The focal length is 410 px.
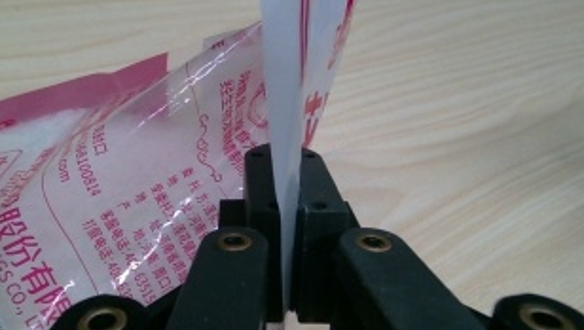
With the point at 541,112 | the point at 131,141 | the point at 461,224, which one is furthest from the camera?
the point at 541,112

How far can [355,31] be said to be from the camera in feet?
0.935

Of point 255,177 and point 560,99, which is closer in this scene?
point 255,177

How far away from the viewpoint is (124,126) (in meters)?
0.183

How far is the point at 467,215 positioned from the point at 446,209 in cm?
1.2

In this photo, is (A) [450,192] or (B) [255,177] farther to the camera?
(A) [450,192]

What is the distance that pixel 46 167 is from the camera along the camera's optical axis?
0.160 metres

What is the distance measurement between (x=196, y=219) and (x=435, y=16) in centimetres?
25.8

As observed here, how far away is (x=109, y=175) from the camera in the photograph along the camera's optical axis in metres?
0.167

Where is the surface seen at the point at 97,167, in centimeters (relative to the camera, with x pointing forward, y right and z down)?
(16.7, -8.2, 0.1)

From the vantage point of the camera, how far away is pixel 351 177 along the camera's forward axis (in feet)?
0.692

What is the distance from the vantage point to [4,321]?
0.406 ft

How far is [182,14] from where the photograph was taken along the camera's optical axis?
241 mm

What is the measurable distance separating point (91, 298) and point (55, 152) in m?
0.129

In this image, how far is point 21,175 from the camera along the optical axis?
15.5cm

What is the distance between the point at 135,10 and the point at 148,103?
71 mm

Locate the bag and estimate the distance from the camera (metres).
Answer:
[86, 201], 0.158 metres

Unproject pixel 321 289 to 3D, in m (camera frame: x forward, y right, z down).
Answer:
(0.084, 0.006, 0.025)
